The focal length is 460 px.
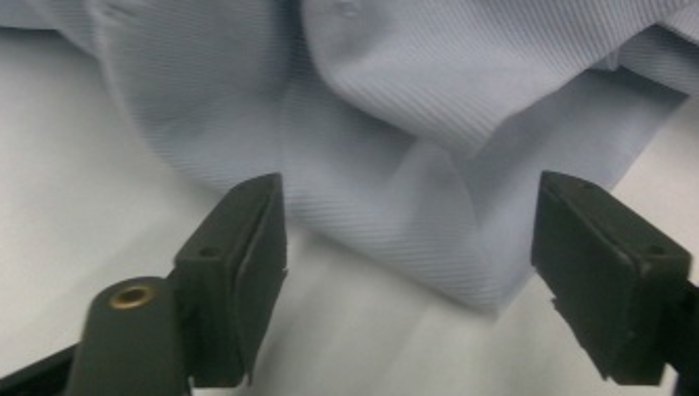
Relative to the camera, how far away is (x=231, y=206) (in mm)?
80

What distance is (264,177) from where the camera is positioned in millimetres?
88

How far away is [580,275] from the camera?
7.7 centimetres

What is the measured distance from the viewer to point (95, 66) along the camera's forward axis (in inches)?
5.98

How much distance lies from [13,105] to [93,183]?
0.039 m

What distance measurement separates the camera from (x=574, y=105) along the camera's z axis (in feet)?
0.575

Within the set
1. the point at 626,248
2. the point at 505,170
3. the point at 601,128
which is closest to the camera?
the point at 626,248

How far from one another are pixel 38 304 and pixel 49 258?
0.039 feet

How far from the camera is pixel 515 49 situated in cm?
9.9

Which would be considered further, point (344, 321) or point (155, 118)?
point (344, 321)

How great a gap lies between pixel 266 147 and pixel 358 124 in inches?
1.00

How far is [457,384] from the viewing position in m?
0.117

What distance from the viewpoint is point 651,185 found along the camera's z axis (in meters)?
0.161

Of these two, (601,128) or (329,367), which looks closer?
(329,367)

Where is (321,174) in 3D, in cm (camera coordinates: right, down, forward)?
(-0.7, -0.5, 10.7)

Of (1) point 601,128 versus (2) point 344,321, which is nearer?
(2) point 344,321

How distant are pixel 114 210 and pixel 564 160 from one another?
5.80 inches

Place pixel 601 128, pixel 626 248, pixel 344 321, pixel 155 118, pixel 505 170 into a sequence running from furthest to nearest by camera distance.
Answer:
pixel 601 128 → pixel 505 170 → pixel 344 321 → pixel 155 118 → pixel 626 248

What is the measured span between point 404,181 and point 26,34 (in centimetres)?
14.0

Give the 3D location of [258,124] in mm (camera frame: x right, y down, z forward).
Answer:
(-22, -18, 109)

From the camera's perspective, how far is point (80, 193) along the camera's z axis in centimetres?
12.9

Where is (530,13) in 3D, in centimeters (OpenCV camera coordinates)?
(4.0, -4.1, 9.7)
